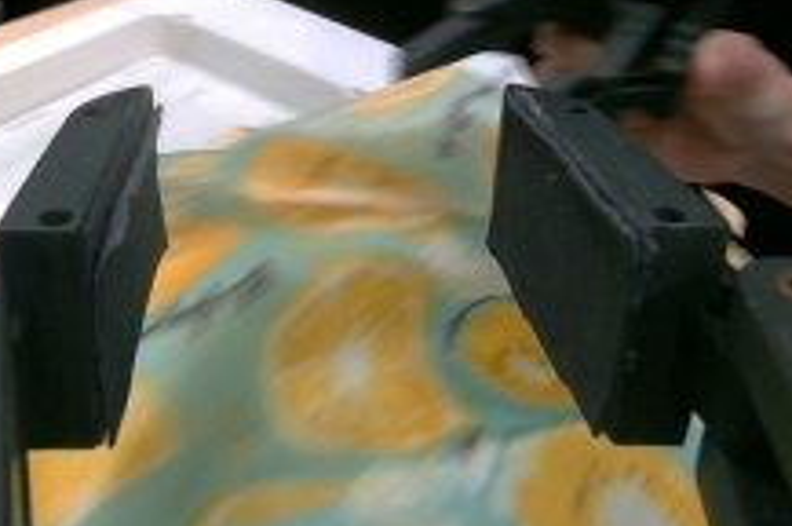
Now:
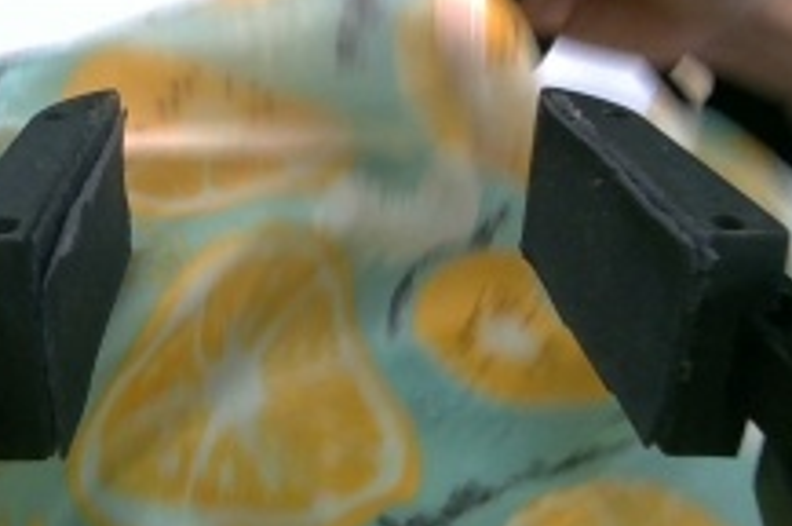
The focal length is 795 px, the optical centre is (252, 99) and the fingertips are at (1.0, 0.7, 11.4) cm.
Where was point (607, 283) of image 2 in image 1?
[562, 276]
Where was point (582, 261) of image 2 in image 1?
[540, 255]
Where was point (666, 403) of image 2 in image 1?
[612, 393]
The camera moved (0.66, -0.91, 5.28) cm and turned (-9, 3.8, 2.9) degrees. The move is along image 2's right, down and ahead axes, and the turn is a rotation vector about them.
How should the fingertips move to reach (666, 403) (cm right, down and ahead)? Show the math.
In image 1: (612, 393)
Lens distortion: small
Without the rotation = (612, 393) rotated by (9, -3.8, -2.9) degrees = (547, 236)
Shift in y = 236 - 403 = -167 px
Pixels from centre = 236 - 99 = 137 px
Depth = (focal length × move down - pixels from centre × move ahead) / shift = (795 × (-0.91) - 137 × 5.28) / (-167) = (-723.45 - 723.36) / (-167) = -1446.81 / (-167) = 8.7 cm
Right of the camera = (x - centre x) × depth / focal length = (666 - 252) × 8.7 / 795 = 4.5 cm
Down from the camera = (y - centre y) × depth / focal length = (403 - 99) × 8.7 / 795 = 3.3 cm
Offset = (right, down, depth) - fingertips = (4.5, 3.3, 8.7) - (1.0, 0.7, 11.4) = (3.5, 2.6, -2.7) cm
Between the fingers? maybe
